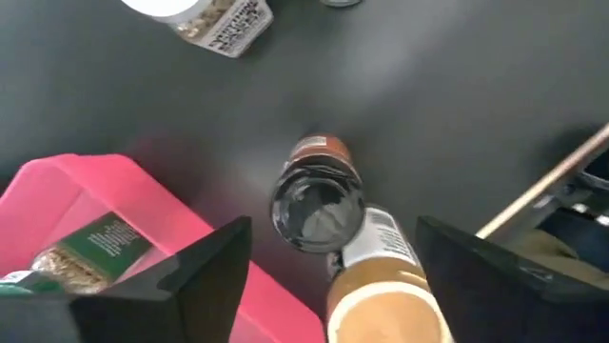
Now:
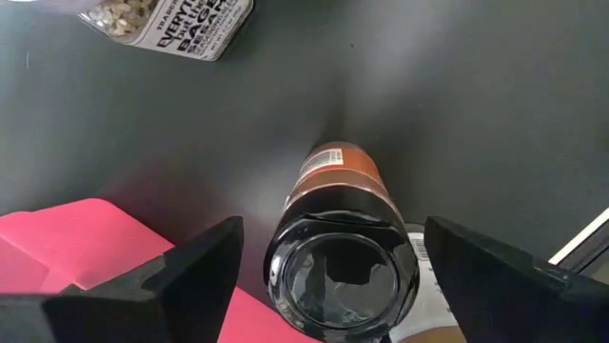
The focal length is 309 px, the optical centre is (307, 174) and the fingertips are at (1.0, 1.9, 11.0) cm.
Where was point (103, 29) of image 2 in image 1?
[179, 32]
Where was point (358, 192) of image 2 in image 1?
[335, 160]
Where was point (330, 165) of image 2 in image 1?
[316, 146]
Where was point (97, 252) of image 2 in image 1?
[126, 193]
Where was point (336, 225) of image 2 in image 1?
[319, 174]
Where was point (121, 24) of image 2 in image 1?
[194, 31]
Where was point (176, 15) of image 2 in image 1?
[226, 27]
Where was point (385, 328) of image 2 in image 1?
[343, 241]
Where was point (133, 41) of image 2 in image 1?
[197, 41]
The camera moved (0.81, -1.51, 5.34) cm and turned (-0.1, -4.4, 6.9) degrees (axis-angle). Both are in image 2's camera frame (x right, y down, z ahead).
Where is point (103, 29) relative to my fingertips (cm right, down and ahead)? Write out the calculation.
Match in image 1: (179, 32)
Lens distortion: small
With the camera's turn undone = (179, 32) rotated by (0.1, 4.4, -6.9) degrees = (190, 50)
Parallax in x = 190 − 103 = 87 px
Pixels from centre = 190 − 307 = -117 px
Depth = (focal length × move right − pixels from centre × move ahead) / parallax = (309 × 0.81 − (-117) × 5.34) / 87 = (250.29 − (-624.78)) / 87 = 875.07 / 87 = 10.1 cm
Right of the camera = (x − centre x) × depth / focal length = (103 − 307) × 10.1 / 309 = -6.7 cm
Down from the camera = (y − centre y) × depth / focal length = (29 − 174) × 10.1 / 309 = -4.7 cm
From the fingertips = (right, down, depth) − fingertips = (-6.7, -4.7, 10.1) − (1.0, 1.9, 11.0) = (-7.7, -6.6, -0.9) cm
Would the fingertips close on that exact spot? no
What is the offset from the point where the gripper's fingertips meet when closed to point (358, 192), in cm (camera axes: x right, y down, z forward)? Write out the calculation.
Match in image 1: (335, 160)
Lens distortion: small
With the camera's turn undone = (335, 160) rotated by (0.1, 4.4, -6.9) degrees = (357, 155)
Parallax in y = 155 − 192 = -37 px
Pixels from centre = 155 − 174 = -19 px
Depth = (focal length × move down − pixels from centre × move ahead) / parallax = (309 × (-1.51) − (-19) × 5.34) / (-37) = (-466.59 − (-101.46)) / (-37) = -365.13 / (-37) = 9.9 cm
Right of the camera = (x − centre x) × depth / focal length = (358 − 307) × 9.9 / 309 = 1.6 cm
Down from the camera = (y − centre y) × depth / focal length = (192 − 174) × 9.9 / 309 = 0.6 cm
From the fingertips = (right, down, depth) − fingertips = (1.6, 0.6, 9.9) − (1.0, 1.9, 11.0) = (0.6, -1.3, -1.1) cm
Would the fingertips close on that exact spot? maybe
